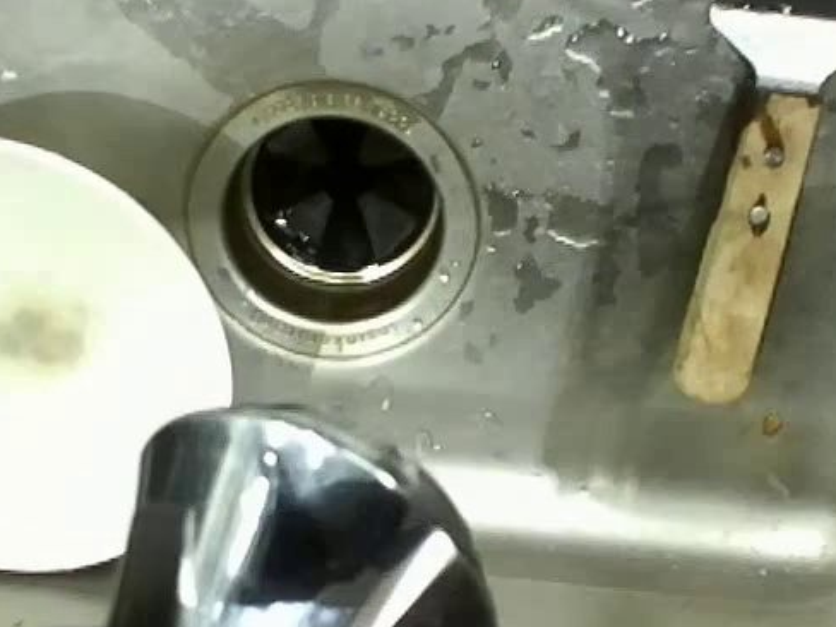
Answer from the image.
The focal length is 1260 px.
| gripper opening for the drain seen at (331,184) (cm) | 11.4 |
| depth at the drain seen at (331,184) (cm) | 49.9 |
